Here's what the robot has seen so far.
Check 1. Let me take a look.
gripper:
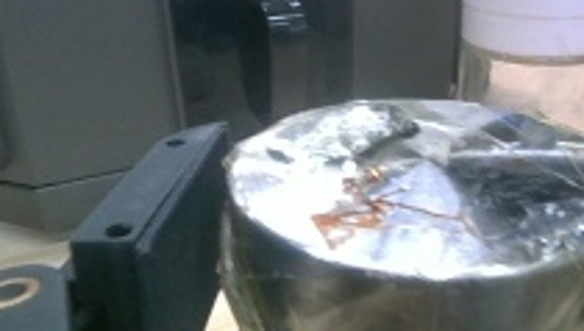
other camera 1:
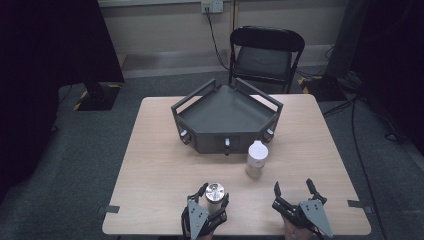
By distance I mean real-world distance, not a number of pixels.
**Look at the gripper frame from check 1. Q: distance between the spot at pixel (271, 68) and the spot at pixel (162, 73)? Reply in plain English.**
About 4.5 cm apart.

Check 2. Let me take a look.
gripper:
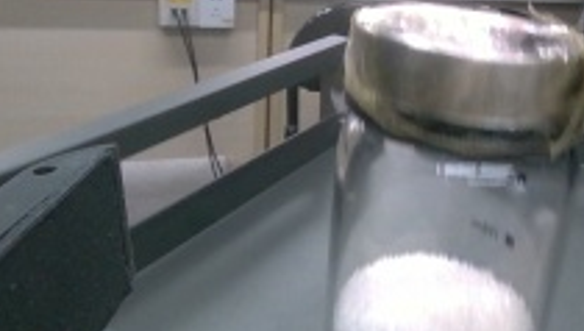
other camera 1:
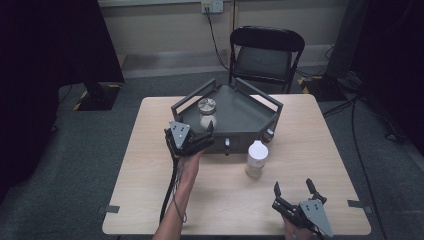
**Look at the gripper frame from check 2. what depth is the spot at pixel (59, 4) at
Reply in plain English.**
Close to 140.5 cm.

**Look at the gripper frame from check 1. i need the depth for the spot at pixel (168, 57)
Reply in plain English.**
25.5 cm.

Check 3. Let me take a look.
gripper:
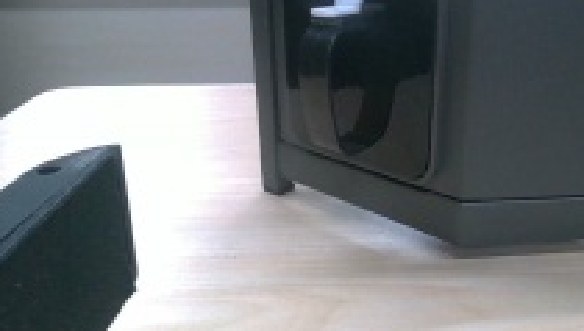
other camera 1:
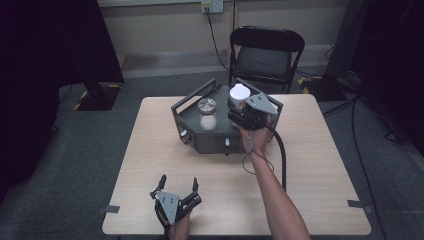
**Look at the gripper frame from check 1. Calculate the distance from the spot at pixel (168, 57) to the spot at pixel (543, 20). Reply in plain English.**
15.5 cm or so.

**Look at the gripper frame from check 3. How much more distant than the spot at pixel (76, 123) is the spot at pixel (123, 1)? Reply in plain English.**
My estimate is 110.7 cm.

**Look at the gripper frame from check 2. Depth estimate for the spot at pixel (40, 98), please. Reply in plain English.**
Approximately 148.2 cm.

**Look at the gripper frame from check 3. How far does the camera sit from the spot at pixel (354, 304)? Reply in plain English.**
About 23.6 cm from the camera.

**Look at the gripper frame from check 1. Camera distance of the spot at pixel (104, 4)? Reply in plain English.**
Around 23.5 cm.

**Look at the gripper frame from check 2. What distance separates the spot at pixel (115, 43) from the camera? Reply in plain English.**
147.0 cm.

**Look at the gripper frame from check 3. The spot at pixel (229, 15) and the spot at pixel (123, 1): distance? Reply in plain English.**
About 26.8 cm, straight-line.

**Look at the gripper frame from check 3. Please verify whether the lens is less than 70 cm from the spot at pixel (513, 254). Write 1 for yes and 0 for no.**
1

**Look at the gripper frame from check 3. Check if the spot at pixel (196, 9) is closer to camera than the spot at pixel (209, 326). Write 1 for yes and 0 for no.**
0

